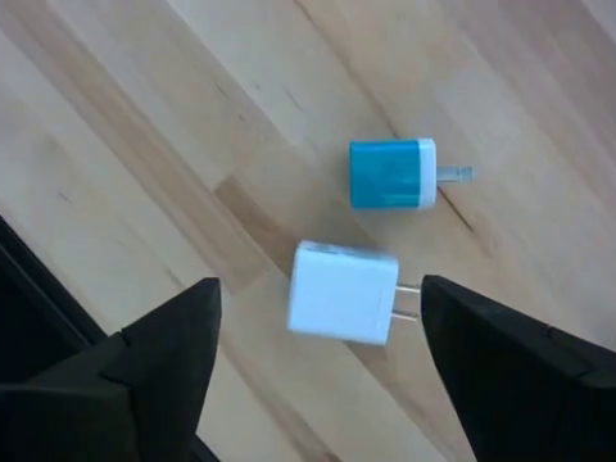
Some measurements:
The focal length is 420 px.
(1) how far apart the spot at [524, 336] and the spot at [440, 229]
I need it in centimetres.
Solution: Approximately 13.2 centimetres.
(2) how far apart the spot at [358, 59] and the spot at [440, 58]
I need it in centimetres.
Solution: Approximately 3.6 centimetres.
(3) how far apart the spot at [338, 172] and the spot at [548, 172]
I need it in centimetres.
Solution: Approximately 9.5 centimetres.
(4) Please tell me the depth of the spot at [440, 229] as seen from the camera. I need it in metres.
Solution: Approximately 0.201 metres.
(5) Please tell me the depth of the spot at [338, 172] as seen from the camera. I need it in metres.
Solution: Approximately 0.200 metres.
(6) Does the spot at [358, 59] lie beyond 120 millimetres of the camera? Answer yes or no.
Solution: Yes.
